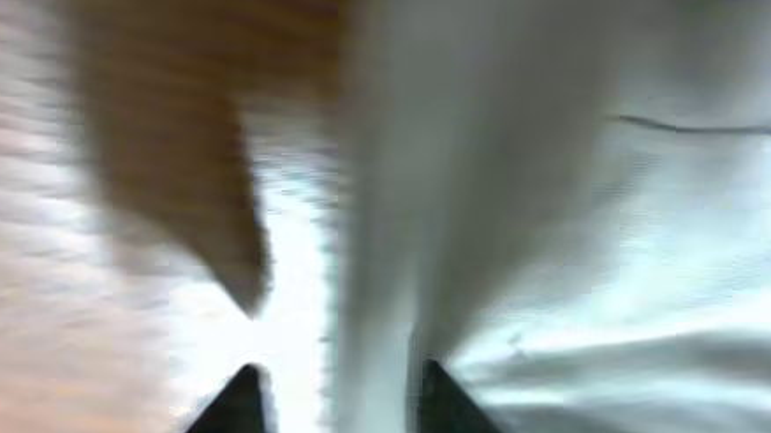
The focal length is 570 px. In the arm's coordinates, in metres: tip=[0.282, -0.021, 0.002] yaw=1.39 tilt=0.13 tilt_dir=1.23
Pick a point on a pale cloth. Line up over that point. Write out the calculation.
Pale cloth: at (655, 226)
Going straight down, the gripper lands at: (326, 322)
Offset right in the picture ≈ 0.064 m
Offset up in the picture ≈ 0.018 m
Picture right, in the arm's axes = (cos(yaw), sin(yaw)) = (cos(1.39), sin(1.39)) = (0.180, 0.984)
Picture up, in the arm's axes = (-sin(yaw), cos(yaw)) = (-0.984, 0.180)
Move = offset right · picture right + offset up · picture up = 0.064 · (0.180, 0.984) + 0.018 · (-0.984, 0.180) = (-0.006, 0.066) m
Goal = tip + move = (0.282, -0.021) + (-0.006, 0.066) = (0.276, 0.045) m
Distance to move = √((-0.006)² + 0.066²) = 0.066 m
Lined up to begin with (within 0.02 m)? 0.066 ≥ 0.02, so no
